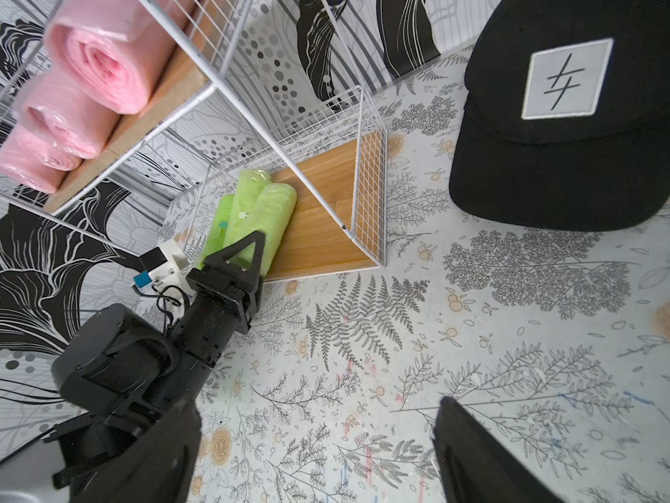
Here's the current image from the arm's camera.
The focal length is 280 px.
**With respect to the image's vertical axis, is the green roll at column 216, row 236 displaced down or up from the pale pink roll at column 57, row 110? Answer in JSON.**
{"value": "down"}

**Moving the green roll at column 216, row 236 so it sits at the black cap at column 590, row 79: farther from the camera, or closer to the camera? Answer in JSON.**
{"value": "closer"}

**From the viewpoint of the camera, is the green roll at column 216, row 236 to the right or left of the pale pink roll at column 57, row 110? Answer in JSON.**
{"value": "right"}

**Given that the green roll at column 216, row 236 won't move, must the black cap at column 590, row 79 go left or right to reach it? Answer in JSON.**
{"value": "left"}

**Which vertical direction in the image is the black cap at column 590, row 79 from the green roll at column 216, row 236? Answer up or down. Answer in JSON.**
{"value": "up"}

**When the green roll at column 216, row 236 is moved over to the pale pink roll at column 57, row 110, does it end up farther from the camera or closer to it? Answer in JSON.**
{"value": "closer"}

